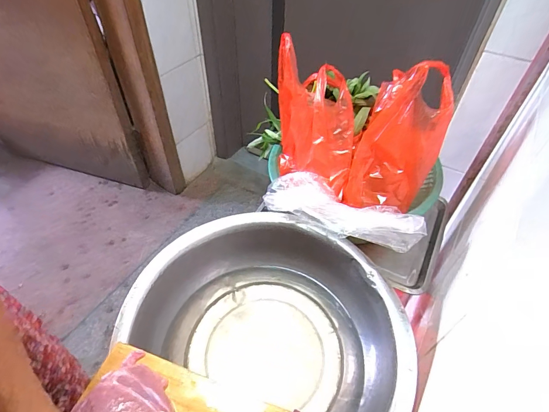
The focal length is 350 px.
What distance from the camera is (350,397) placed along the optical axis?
541mm

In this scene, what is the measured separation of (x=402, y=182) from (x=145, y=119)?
3.553ft

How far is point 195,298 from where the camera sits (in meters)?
0.644

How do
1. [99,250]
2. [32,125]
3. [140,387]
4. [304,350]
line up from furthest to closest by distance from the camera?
[32,125], [99,250], [304,350], [140,387]

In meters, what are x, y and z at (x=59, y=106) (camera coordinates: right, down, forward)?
(-0.849, -0.395, 1.368)

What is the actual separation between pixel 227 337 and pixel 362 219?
0.319m

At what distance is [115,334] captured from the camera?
502 mm

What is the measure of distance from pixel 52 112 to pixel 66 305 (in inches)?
30.53

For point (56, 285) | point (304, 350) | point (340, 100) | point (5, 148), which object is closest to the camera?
point (304, 350)

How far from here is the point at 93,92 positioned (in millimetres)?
1324

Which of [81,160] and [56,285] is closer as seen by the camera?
[56,285]

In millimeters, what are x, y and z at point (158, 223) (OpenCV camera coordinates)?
(-491, 76, 1468)

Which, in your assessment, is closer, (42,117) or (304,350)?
(304,350)

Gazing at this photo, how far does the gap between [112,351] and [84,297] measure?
35.64 inches

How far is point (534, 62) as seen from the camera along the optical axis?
667 mm

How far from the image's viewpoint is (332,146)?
27.07 inches

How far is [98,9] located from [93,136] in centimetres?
48.8

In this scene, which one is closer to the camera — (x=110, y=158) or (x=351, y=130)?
(x=351, y=130)

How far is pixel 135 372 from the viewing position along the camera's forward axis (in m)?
0.426

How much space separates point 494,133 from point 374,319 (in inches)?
20.29

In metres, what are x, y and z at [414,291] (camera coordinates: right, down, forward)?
(0.273, 0.167, 0.674)

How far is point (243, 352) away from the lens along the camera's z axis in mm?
604

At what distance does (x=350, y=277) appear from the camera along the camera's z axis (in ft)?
2.007
